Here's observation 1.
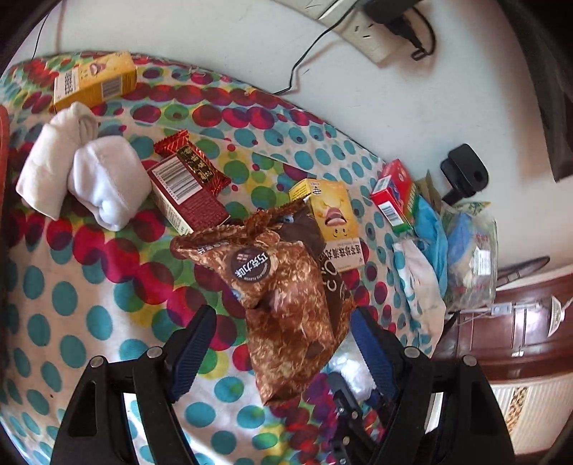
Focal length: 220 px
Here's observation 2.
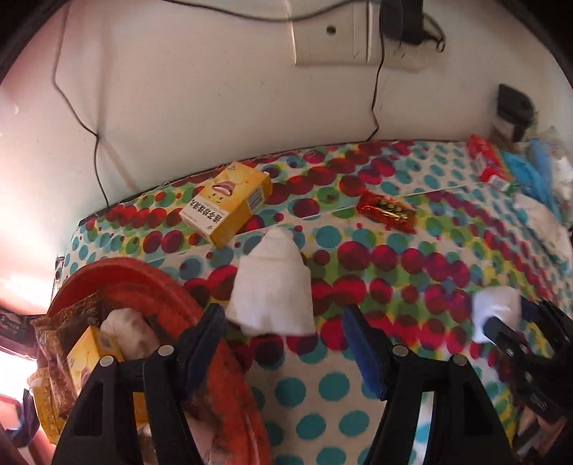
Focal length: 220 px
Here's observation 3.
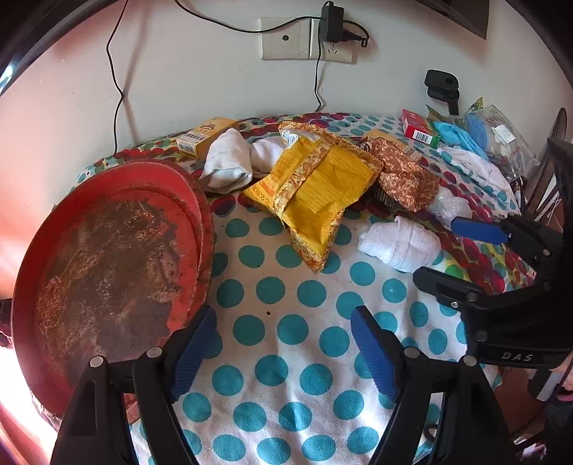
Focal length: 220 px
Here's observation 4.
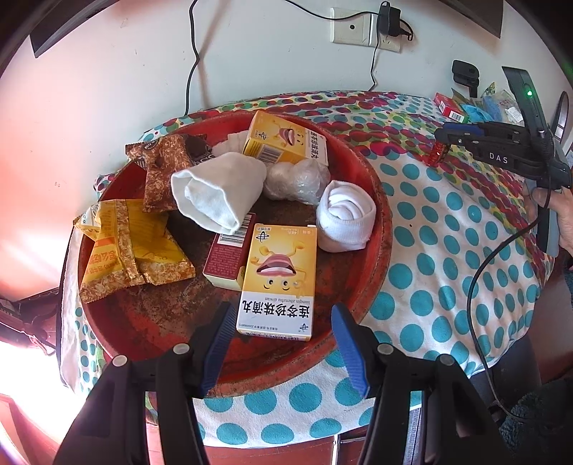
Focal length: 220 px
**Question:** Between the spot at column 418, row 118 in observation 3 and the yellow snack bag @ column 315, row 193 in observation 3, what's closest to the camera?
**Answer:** The yellow snack bag @ column 315, row 193 in observation 3

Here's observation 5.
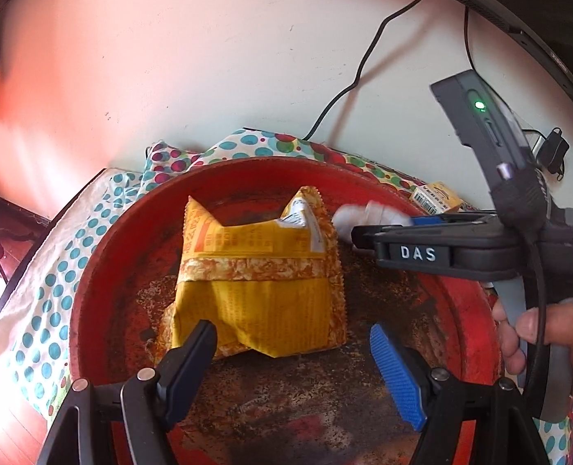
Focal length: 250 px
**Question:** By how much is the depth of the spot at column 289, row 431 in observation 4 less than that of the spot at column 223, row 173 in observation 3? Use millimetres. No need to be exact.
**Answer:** 88 mm

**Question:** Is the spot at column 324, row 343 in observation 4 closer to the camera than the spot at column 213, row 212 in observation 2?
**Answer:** Yep

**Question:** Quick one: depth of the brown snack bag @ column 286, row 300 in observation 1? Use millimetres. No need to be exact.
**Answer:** 123 mm

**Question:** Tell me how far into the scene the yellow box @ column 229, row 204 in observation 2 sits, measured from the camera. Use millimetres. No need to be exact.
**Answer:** 198 mm

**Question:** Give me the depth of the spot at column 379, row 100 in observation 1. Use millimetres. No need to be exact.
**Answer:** 223 mm

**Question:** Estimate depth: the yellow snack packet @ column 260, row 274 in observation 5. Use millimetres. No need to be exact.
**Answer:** 123 mm

